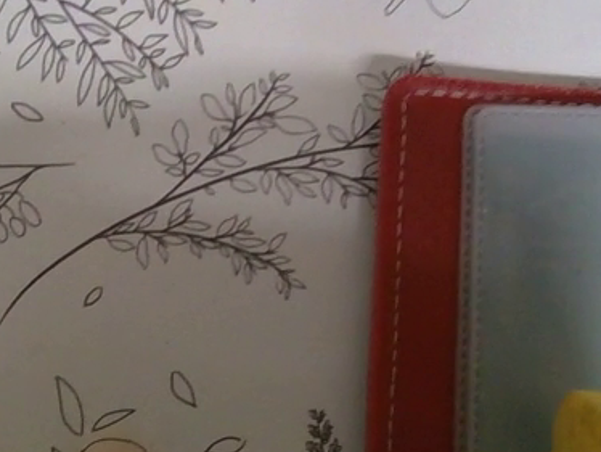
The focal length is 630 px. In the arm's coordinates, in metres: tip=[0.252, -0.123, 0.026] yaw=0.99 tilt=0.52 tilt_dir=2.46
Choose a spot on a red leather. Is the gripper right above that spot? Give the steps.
Red leather: pixel (410, 414)
Spot straight below the gripper: (241, 398)
Offset right in the image ≈ 0.027 m
Offset up in the image ≈ 0.000 m
Image right, in the arm's axes = (cos(yaw), sin(yaw)) = (cos(0.99), sin(0.99)) = (0.549, 0.836)
Image up, in the arm's axes = (-sin(yaw), cos(yaw)) = (-0.836, 0.549)
Move = offset right · image right + offset up · image up = 0.027 · (0.549, 0.836) + 0.000 · (-0.836, 0.549) = (0.015, 0.023) m
Goal = tip + move = (0.252, -0.123) + (0.015, 0.023) = (0.267, -0.100) m
Length of the move = √(0.015² + 0.023²) = 0.027 m
Lined up (within 0.02 m)? 0.027 ≥ 0.02, so no
